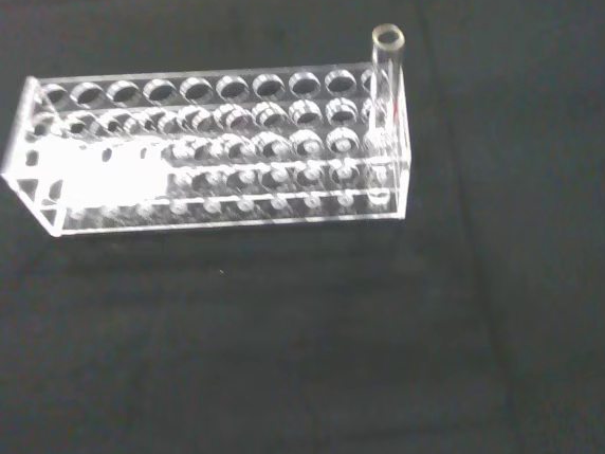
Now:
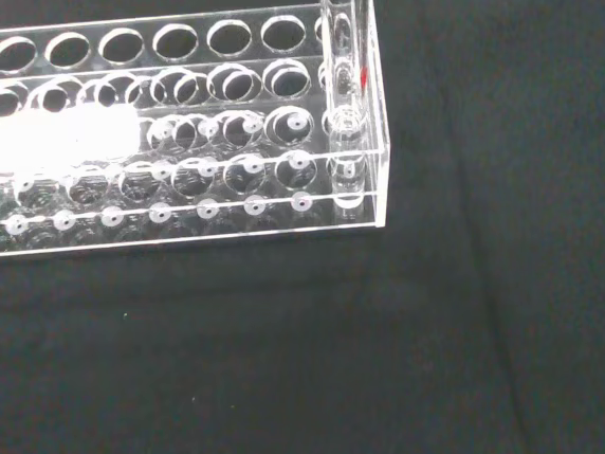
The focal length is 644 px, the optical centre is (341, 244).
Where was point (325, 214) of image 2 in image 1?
[361, 207]
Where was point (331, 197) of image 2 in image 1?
[367, 193]
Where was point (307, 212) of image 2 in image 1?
[348, 207]
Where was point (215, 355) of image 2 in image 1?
[282, 299]
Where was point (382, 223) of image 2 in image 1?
[402, 215]
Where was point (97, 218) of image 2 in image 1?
[201, 205]
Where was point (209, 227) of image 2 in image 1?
[280, 214]
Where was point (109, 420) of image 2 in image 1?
[209, 339]
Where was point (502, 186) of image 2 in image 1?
[490, 193]
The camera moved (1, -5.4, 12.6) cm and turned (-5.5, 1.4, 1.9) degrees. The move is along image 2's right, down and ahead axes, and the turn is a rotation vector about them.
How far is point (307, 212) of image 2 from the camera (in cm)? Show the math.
Match in image 1: (348, 207)
Lens distortion: small
Without the rotation = (348, 207) rotated by (5.5, -1.4, -1.9) degrees = (330, 144)
Shift in y = 144 - 212 = -68 px
Pixels from centre = 144 - 244 = -100 px
Depth = (focal length * move down - pixels from centre * move ahead) / shift = (644 * (-5.4) - (-100) * 12.6) / (-68) = (-3477.6 - (-1260)) / (-68) = -2217.6 / (-68) = 32.6 cm
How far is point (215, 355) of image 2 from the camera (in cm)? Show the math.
Match in image 1: (282, 299)
Lens distortion: small
Without the rotation = (282, 299) rotated by (5.5, -1.4, -1.9) degrees = (267, 239)
Shift in y = 239 - 355 = -116 px
Pixels from centre = 239 - 244 = -5 px
Depth = (focal length * move down - pixels from centre * move ahead) / shift = (644 * (-5.4) - (-5) * 12.6) / (-116) = (-3477.6 - (-63)) / (-116) = -3414.6 / (-116) = 29.4 cm
